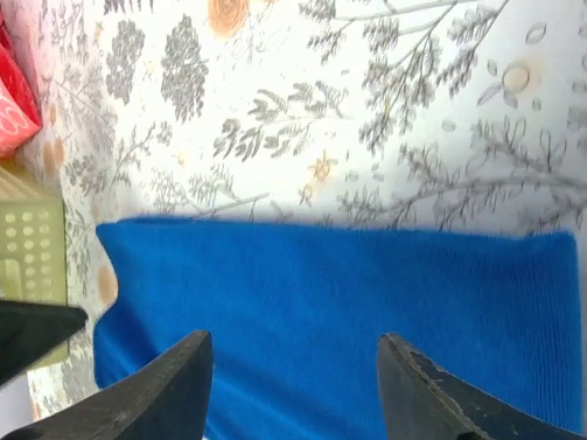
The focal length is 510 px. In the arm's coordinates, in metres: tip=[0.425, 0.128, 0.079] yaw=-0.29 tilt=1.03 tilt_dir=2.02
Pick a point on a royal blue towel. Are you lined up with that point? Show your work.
Royal blue towel: at (297, 291)
Going straight down, the gripper lands at: (427, 301)
Gap right in the image ≈ -0.074 m
Gap up in the image ≈ -0.008 m
Image right, in the arm's axes = (cos(yaw), sin(yaw)) = (cos(-0.29), sin(-0.29)) = (0.958, -0.286)
Image up, in the arm's axes = (-sin(yaw), cos(yaw)) = (0.286, 0.958)
Move = gap right * image right + gap up * image up = -0.074 * (0.958, -0.286) + (-0.008) * (0.286, 0.958) = (-0.073, 0.013) m
New position = tip + move = (0.425, 0.128) + (-0.073, 0.013) = (0.352, 0.141) m
Length of the move = sqrt((-0.073)^2 + 0.013^2) = 0.074 m
Lined up (within 0.02 m)? 0.074 >= 0.02, so no
